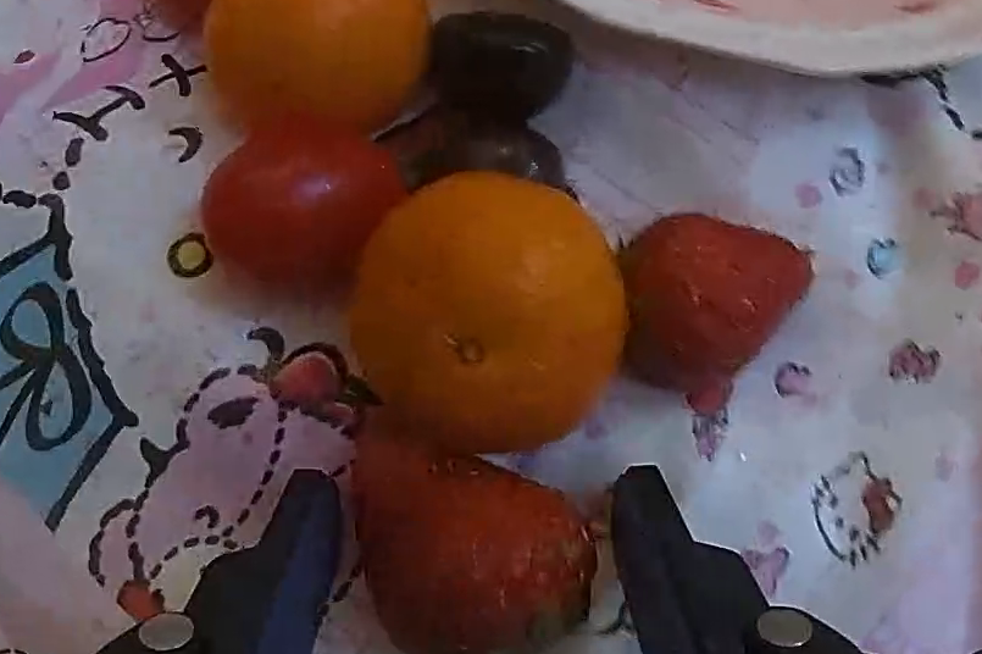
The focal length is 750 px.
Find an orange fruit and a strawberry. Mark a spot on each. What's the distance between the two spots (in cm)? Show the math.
Orange fruit: pixel (489, 309), depth ≈ 10.2 cm
Strawberry: pixel (713, 287), depth ≈ 11.6 cm
Gap in the image plane ≈ 3.6 cm
Depth gap = 11.6 - 10.2 = 1.4 cm
Distance = sqrt(gap in the image plane^2 + depth gap^2) = sqrt(3.6^2 + 1.4^2) = 3.9 cm
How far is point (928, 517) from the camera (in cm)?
11.5
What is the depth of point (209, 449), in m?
0.12
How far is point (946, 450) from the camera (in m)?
0.12
